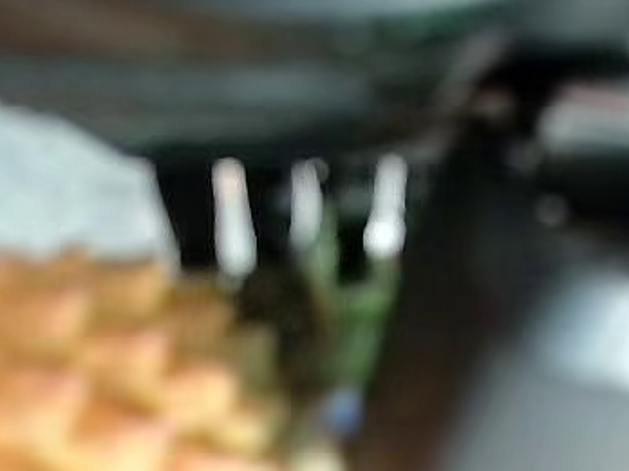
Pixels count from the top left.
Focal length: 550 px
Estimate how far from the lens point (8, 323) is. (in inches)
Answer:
3.5 in
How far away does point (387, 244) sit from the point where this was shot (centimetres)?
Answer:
15.4 cm
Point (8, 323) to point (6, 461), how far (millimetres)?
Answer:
23 mm
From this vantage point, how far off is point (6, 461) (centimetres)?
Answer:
7.9 cm
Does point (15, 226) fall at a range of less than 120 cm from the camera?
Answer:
yes
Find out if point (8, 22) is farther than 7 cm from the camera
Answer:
no
